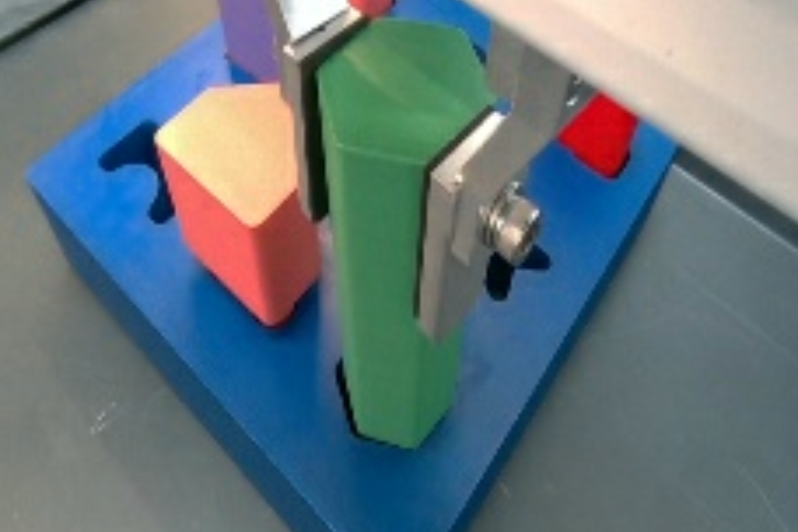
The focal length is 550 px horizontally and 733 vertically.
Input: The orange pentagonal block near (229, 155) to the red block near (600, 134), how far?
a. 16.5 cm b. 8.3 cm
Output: a
